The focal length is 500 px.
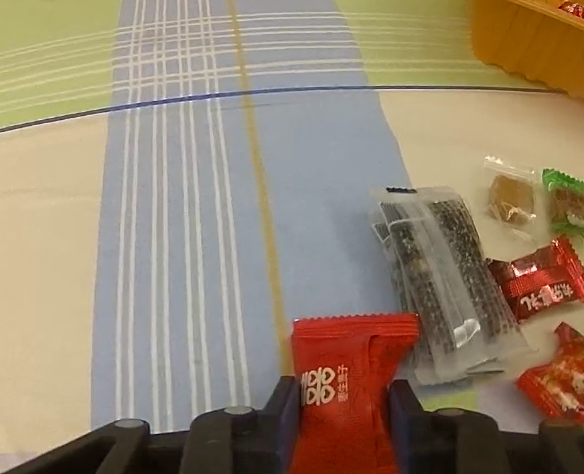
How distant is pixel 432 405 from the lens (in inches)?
6.96

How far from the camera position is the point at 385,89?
0.901ft

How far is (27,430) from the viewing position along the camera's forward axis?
164mm

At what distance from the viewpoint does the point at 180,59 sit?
28.1cm

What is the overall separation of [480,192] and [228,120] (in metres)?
0.133

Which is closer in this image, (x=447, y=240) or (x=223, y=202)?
(x=447, y=240)

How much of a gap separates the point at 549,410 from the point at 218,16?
0.970 feet

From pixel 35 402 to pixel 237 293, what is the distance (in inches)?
3.72

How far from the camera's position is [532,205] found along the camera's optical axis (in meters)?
0.225

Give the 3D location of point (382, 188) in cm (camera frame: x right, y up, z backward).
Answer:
(4.2, 2.3, -23.4)

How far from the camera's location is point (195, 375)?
181 mm

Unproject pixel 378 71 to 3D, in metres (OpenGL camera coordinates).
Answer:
(0.050, 0.099, -0.284)

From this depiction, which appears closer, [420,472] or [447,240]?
[420,472]

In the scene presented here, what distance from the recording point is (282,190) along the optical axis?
231 mm

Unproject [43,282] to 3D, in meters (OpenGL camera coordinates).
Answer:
(-0.109, -0.018, -0.199)

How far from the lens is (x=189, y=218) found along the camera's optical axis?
0.722 feet

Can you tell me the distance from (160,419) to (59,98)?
0.192 m

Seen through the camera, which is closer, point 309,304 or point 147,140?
point 309,304

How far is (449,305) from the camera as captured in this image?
178mm

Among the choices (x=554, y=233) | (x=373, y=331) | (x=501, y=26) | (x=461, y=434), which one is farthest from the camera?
(x=501, y=26)

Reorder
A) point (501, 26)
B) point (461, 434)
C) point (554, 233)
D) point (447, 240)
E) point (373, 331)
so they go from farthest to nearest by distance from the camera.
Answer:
1. point (501, 26)
2. point (554, 233)
3. point (447, 240)
4. point (373, 331)
5. point (461, 434)

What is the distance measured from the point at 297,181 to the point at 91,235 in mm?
98

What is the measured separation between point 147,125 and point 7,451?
0.170m
